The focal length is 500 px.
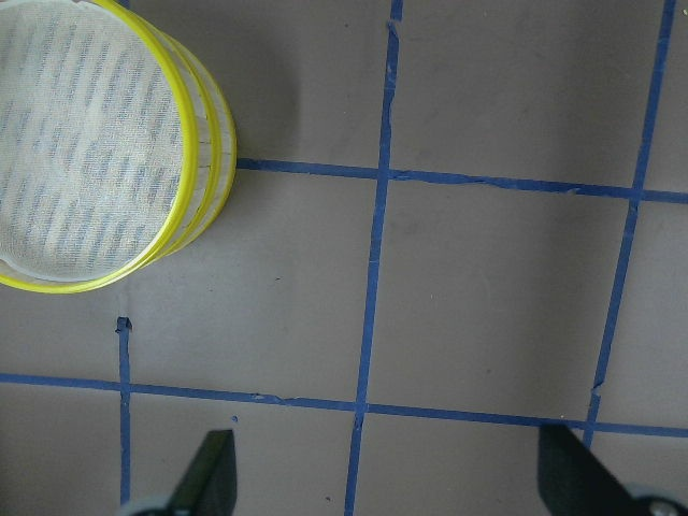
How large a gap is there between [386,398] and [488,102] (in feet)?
0.994

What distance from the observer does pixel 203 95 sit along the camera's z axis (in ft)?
1.287

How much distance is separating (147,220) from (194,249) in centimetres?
9.6

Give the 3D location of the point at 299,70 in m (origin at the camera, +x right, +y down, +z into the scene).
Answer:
(-0.042, -0.169, 0.451)

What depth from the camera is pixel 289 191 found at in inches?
18.61

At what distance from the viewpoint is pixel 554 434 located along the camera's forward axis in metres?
0.137

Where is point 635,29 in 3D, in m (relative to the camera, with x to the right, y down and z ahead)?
(0.254, -0.200, 0.436)

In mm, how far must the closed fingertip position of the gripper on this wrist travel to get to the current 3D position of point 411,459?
399

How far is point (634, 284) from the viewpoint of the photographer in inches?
18.95

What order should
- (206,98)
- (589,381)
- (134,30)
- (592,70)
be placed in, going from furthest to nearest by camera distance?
(589,381)
(592,70)
(206,98)
(134,30)

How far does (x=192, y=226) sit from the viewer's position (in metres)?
0.413

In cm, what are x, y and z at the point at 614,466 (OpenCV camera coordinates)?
(28.0, 21.7, 52.0)

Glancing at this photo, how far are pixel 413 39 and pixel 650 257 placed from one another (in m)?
0.303

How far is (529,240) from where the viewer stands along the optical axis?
475 millimetres

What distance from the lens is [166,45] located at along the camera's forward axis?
35.7 centimetres

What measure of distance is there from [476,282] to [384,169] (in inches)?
5.55

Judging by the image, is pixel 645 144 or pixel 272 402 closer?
pixel 645 144

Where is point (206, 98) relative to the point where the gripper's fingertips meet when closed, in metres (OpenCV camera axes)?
(-0.122, -0.184, 0.236)

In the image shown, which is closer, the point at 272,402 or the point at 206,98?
the point at 206,98

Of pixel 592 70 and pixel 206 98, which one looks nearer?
pixel 206 98

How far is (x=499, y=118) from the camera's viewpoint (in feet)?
1.489

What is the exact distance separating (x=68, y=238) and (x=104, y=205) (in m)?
0.041

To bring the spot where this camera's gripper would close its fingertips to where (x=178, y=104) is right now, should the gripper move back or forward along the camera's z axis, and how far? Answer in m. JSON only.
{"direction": "forward", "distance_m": 0.180}

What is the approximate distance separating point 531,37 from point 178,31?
0.313 metres

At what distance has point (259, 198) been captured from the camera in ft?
1.557

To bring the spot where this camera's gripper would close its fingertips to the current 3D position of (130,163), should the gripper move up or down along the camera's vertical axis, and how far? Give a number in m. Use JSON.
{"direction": "up", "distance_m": 0.130}

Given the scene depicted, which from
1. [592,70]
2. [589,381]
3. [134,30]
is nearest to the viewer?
[134,30]
